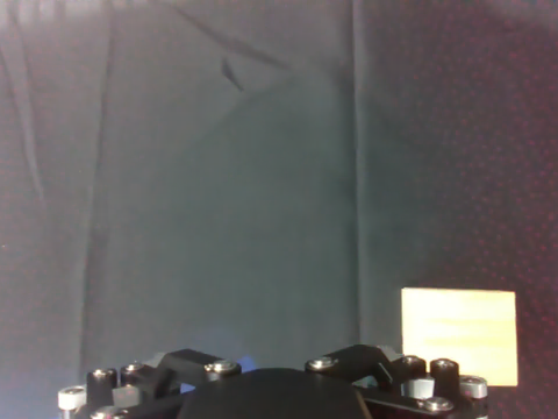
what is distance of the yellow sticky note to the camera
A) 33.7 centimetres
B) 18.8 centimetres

A)

